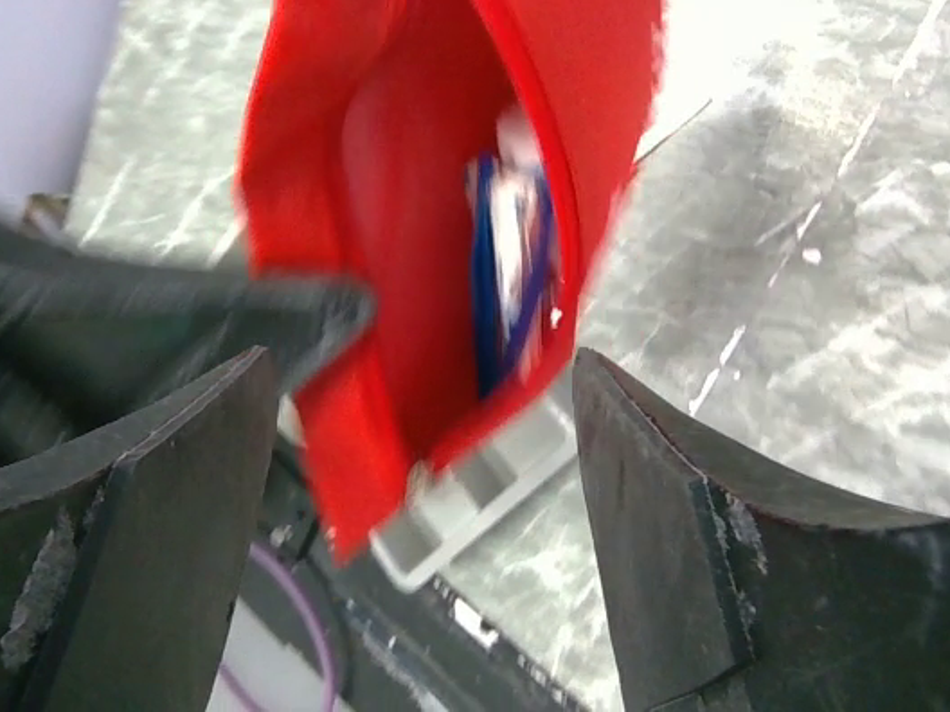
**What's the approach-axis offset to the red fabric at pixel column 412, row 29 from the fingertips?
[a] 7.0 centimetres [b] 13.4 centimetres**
[a] 7.0 centimetres

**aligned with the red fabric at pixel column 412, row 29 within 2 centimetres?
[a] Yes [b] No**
[b] No

